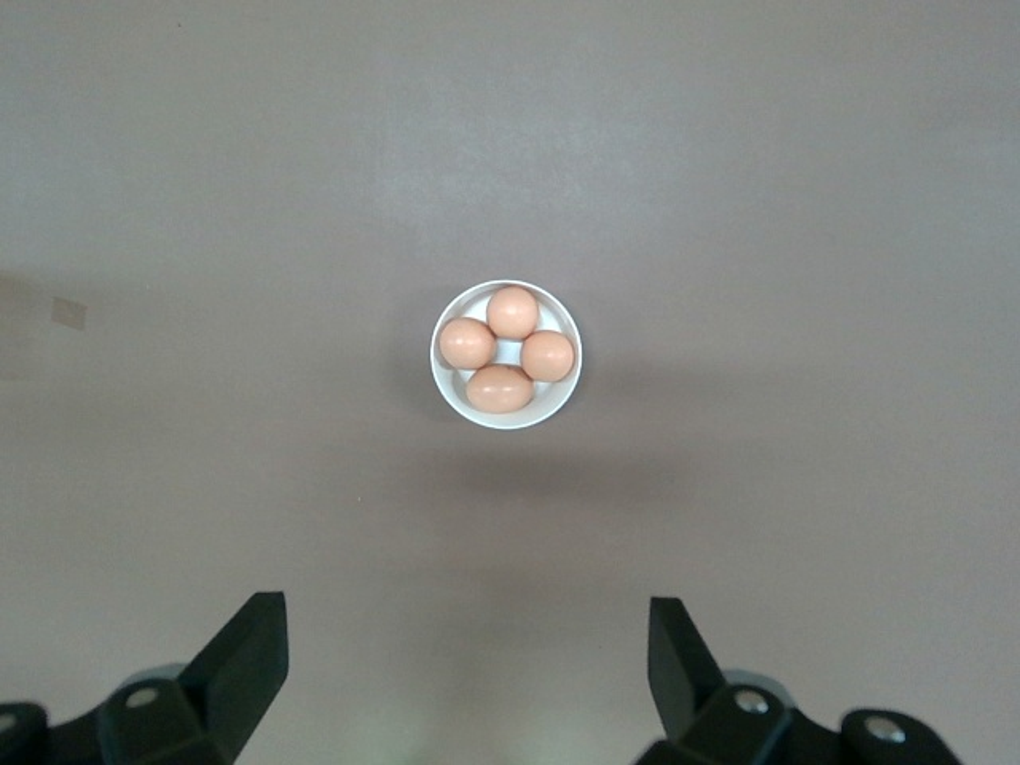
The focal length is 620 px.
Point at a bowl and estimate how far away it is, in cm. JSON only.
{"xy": [469, 303], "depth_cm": 50.1}
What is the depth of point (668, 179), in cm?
49.9
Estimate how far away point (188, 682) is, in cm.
11.4
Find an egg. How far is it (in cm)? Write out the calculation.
Position in the image: (501, 389)
Edges: (466, 389), (533, 389)
Size in pixels = 533 - 466 = 67 px
Actual size: about 5.3 cm
Distance from the camera = focal length * actual size / size in pixels = 620 * 5.3 / 67 = 49.0 cm
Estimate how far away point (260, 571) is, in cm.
58.9
